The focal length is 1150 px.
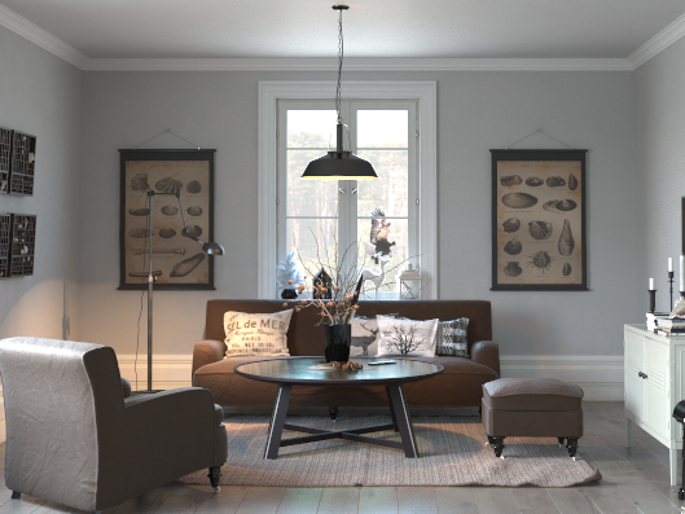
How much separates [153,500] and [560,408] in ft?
7.82

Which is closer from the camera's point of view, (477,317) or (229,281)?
(477,317)

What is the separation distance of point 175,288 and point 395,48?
2585mm

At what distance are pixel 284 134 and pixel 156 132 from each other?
3.39 feet

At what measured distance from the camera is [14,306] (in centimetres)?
768

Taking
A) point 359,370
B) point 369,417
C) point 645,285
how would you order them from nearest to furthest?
point 359,370, point 369,417, point 645,285

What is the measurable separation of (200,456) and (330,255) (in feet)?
12.4

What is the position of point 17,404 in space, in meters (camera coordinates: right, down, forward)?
(-1.61, 0.73, 5.68)

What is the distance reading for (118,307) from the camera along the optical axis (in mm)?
9308

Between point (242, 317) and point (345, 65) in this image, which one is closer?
point (242, 317)

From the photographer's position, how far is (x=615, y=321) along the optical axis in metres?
9.15

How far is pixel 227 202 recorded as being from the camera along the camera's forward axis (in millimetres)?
9263

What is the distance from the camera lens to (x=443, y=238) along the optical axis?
362 inches

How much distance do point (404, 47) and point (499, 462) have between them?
350cm

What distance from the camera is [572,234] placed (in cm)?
912

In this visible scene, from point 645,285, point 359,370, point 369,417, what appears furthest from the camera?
point 645,285

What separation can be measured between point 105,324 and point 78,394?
407cm

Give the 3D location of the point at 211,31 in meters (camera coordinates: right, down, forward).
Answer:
(-0.91, -1.56, 7.99)

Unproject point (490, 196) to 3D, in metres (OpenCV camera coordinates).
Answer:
(1.18, -0.49, 9.18)

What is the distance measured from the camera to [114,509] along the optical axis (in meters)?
5.52

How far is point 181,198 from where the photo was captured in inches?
364

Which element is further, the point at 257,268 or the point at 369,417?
the point at 257,268

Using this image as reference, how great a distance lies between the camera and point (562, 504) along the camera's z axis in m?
5.58
